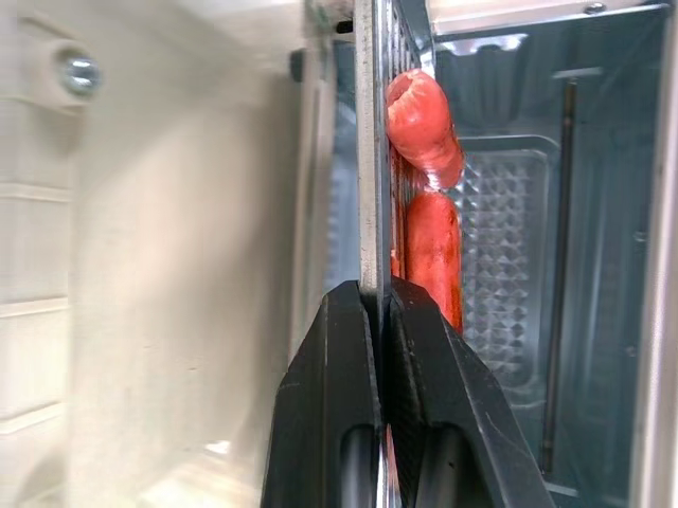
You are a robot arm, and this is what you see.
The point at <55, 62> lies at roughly 17 centimeters from the camera.
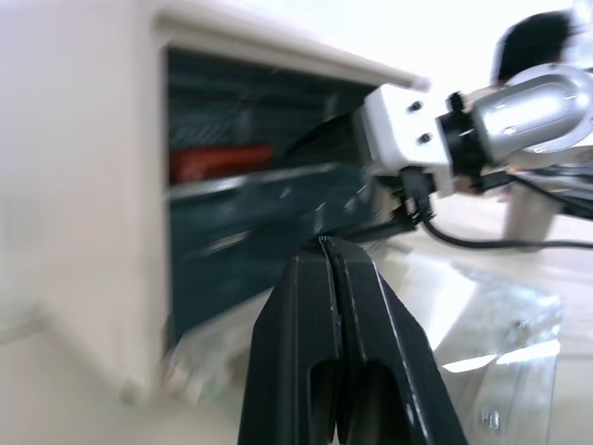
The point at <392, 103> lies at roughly 21 centimeters from the camera.
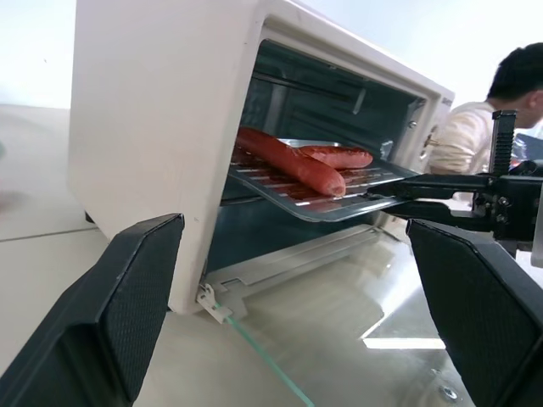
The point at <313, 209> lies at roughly 21 centimeters from the camera.
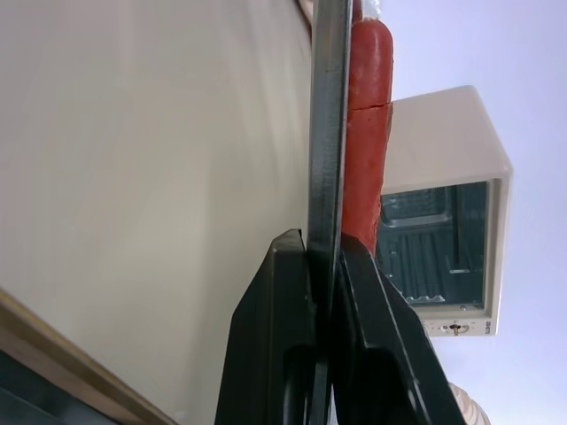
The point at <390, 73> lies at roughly 9 centimeters from the camera.
